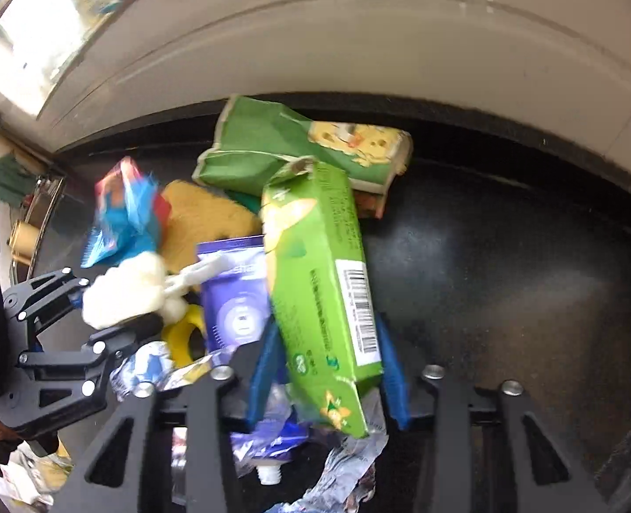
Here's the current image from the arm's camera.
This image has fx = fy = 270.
Input: What distance separates the spot at (391, 68) from the camera? Report lengths in cm. Reply in plain English.
Output: 12.1 cm or so.
Input: What distance separates the spot at (533, 309) from the camera? Report lengths in cm. Reply in plain English.
Output: 11.9 cm or so.
Input: What distance separates the spot at (377, 449) from the camera? Report lengths in cm. Reply in plain English.
Output: 11.3 cm or so.
Input: What distance separates the spot at (335, 447) from the camera? Report lengths in cm. Reply in plain English.
Output: 11.5 cm or so.
Input: What distance separates the spot at (502, 193) from the camera? Report lengths in cm. Reply in plain English.
Output: 14.3 cm or so.
Input: What distance separates the spot at (125, 178) from the camera? Report lengths in cm. Reply in plain English.
Output: 12.3 cm or so.
Input: Find the depth of the spot at (139, 303). Report lengths in cm. Reply in plain English.
Output: The depth is 12.7 cm.
